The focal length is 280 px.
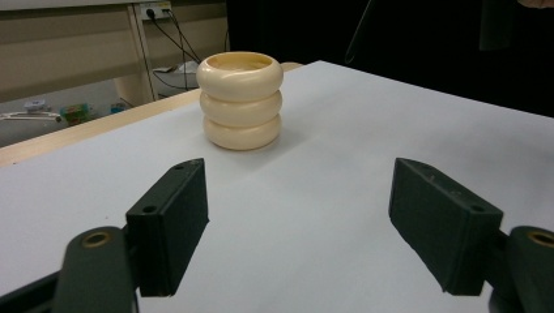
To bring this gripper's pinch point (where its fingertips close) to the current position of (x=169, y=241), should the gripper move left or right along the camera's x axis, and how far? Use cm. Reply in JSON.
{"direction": "left", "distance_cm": 3.5}

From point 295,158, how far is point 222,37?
5.549ft

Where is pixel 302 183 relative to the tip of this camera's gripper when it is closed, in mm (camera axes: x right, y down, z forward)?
(18, 21, 193)

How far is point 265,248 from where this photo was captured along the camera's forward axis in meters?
0.235

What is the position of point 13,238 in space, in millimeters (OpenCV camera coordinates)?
(-221, 68, 237)

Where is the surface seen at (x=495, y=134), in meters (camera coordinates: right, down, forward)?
(0.317, -0.032, 0.407)

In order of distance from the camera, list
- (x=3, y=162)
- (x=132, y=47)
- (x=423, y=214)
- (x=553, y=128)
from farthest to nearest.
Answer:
(x=132, y=47) → (x=553, y=128) → (x=3, y=162) → (x=423, y=214)

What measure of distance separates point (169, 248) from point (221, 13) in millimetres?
1915

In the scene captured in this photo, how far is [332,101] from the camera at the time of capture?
49.1cm

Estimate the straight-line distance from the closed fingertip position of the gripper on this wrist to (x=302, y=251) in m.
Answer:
0.140

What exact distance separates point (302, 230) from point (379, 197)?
0.307 feet

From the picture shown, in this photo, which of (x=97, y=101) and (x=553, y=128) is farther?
(x=97, y=101)

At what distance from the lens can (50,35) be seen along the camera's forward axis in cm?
130.5

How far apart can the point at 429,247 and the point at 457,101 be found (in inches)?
20.57

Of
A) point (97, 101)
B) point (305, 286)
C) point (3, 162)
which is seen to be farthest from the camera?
point (97, 101)

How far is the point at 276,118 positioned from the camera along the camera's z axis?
0.361m

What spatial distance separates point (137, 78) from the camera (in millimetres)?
1703

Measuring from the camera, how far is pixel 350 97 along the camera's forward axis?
0.508m

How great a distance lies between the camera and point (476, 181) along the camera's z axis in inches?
12.45

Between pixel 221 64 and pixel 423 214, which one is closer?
pixel 423 214

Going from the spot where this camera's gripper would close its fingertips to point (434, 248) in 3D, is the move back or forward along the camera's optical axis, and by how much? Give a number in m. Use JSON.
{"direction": "back", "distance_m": 0.033}

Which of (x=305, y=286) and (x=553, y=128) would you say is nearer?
(x=305, y=286)

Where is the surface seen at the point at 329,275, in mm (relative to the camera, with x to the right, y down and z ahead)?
(40, 91, 216)

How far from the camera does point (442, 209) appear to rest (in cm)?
7.7

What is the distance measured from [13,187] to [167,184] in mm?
320

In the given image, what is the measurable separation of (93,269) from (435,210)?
8.4cm

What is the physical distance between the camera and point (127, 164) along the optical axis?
1.064ft
